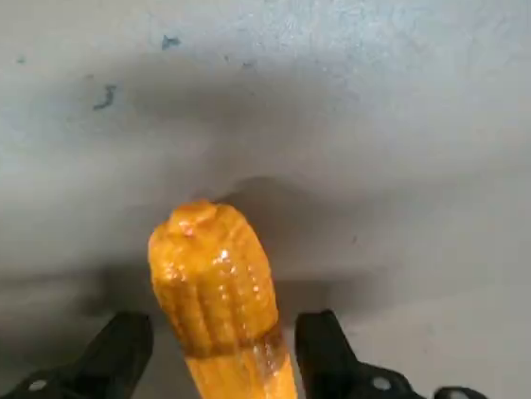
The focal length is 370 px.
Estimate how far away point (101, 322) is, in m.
0.186
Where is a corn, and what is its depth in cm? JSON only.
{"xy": [212, 282], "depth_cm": 12.6}
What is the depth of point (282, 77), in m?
0.143
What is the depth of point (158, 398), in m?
0.202
